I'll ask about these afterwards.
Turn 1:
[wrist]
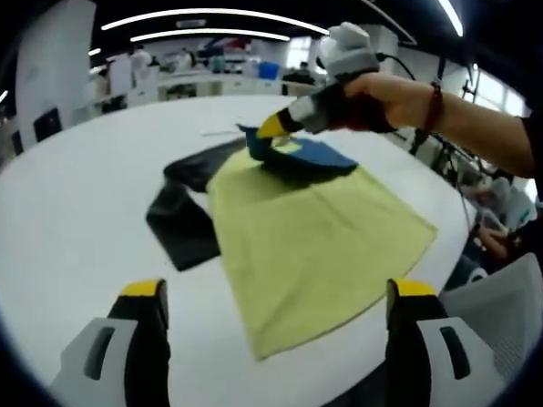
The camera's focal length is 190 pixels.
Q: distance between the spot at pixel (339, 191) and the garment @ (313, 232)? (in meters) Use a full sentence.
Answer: The Euclidean distance from the spot at pixel (339, 191) to the garment @ (313, 232) measures 0.122 meters.
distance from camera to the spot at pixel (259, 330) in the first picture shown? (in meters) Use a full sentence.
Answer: The z-distance from the camera to the spot at pixel (259, 330) in the first picture shown is 0.151 meters.
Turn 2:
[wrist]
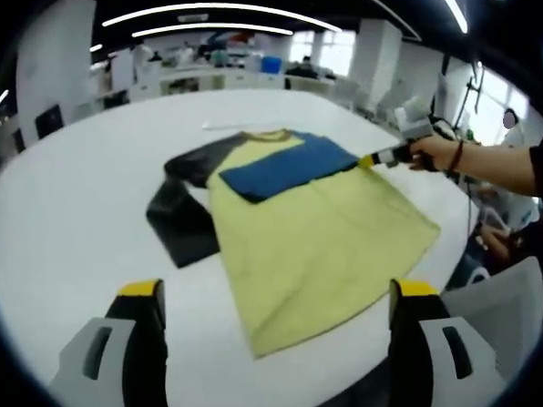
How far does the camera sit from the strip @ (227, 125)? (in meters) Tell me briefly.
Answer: The strip @ (227, 125) sits 0.490 meters from the camera.
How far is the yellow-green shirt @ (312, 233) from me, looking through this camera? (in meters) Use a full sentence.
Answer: The z-distance from the camera to the yellow-green shirt @ (312, 233) is 0.244 meters.
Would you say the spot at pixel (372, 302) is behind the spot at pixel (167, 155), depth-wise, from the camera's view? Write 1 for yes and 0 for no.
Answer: 0
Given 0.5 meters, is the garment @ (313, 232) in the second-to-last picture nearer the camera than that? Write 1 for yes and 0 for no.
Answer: 1
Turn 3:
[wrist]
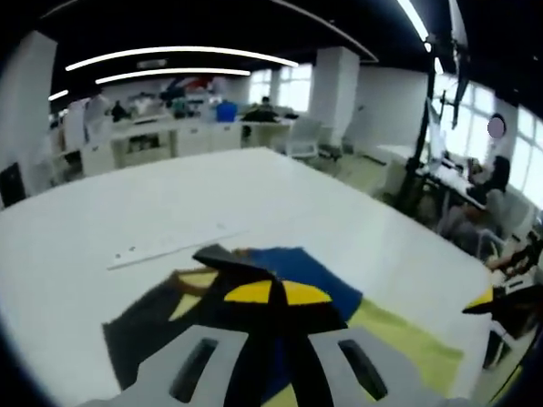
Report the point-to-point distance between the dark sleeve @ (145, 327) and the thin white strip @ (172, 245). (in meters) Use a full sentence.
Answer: The actual distance between the dark sleeve @ (145, 327) and the thin white strip @ (172, 245) is close to 0.176 meters.
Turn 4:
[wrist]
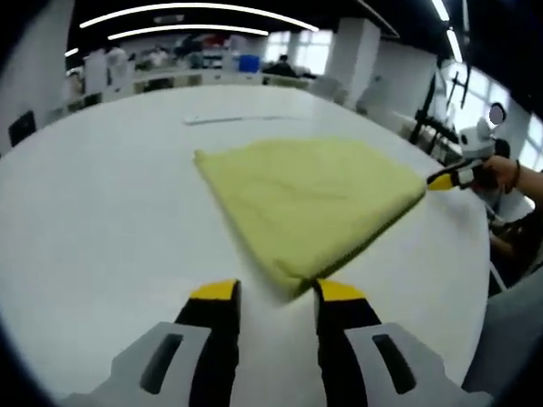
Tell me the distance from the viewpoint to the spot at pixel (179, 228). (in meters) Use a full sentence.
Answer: Measured from the camera, the spot at pixel (179, 228) is 0.153 meters away.
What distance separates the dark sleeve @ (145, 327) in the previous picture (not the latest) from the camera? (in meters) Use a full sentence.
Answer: The dark sleeve @ (145, 327) in the previous picture (not the latest) appears at a camera distance of 0.174 meters.
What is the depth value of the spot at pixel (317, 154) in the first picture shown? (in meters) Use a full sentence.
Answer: The spot at pixel (317, 154) in the first picture shown appears at a camera distance of 0.436 meters.
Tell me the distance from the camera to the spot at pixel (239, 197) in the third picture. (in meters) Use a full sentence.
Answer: The spot at pixel (239, 197) in the third picture is at a depth of 0.520 meters.
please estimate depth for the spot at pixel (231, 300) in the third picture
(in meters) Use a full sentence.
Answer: Relative to the camera, the spot at pixel (231, 300) in the third picture sits at a depth of 0.090 meters.
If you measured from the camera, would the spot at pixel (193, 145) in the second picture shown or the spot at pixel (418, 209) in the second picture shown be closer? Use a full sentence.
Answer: The spot at pixel (193, 145) in the second picture shown and the spot at pixel (418, 209) in the second picture shown differ in depth, and the closer of them is the spot at pixel (418, 209) in the second picture shown.
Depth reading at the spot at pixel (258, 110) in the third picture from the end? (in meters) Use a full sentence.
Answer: The spot at pixel (258, 110) in the third picture from the end is at a depth of 0.634 meters.
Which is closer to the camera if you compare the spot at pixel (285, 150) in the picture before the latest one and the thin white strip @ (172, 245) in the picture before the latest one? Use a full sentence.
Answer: Comparing the spot at pixel (285, 150) in the picture before the latest one with the thin white strip @ (172, 245) in the picture before the latest one, the nearer to the camera is the thin white strip @ (172, 245) in the picture before the latest one.
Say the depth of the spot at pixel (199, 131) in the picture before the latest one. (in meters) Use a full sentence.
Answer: The z-distance from the camera to the spot at pixel (199, 131) in the picture before the latest one is 1.951 meters.
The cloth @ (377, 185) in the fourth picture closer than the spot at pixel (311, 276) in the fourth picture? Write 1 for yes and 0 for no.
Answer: 0
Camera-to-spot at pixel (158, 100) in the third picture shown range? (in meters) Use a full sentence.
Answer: The spot at pixel (158, 100) in the third picture shown lies at roughly 4.366 meters from the camera.
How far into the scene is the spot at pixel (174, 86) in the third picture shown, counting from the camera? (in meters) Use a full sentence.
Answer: The camera's distance to the spot at pixel (174, 86) in the third picture shown comes out to 4.535 meters.
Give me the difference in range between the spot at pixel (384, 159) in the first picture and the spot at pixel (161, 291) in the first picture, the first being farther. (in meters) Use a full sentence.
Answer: The distance from the camera to the spot at pixel (384, 159) in the first picture exceeds that to the spot at pixel (161, 291) in the first picture by 0.420 meters.
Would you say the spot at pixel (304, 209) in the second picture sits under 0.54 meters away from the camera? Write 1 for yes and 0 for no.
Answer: 1
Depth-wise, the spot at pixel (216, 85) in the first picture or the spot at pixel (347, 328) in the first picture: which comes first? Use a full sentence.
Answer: The spot at pixel (216, 85) in the first picture and the spot at pixel (347, 328) in the first picture differ in depth, and the closer of them is the spot at pixel (347, 328) in the first picture.
